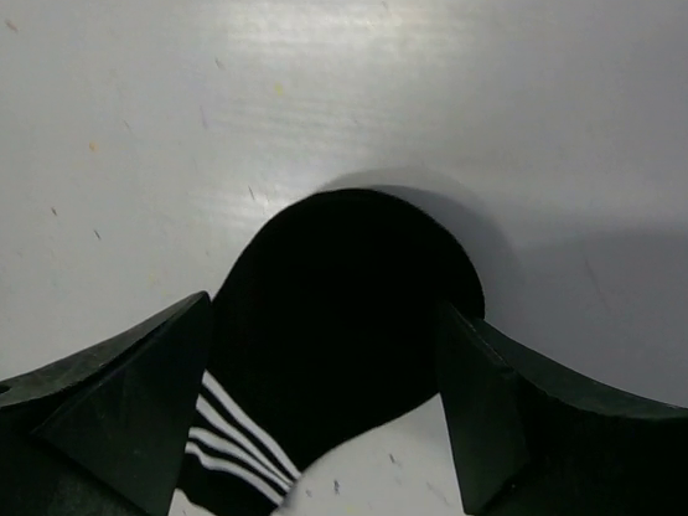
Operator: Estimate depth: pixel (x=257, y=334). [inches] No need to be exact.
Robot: 7
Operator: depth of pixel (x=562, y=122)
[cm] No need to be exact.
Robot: 12
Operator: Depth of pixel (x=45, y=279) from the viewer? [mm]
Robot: 237
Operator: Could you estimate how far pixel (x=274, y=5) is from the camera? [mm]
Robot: 142
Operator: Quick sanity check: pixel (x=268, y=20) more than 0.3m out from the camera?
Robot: No
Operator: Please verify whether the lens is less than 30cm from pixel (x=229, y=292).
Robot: Yes
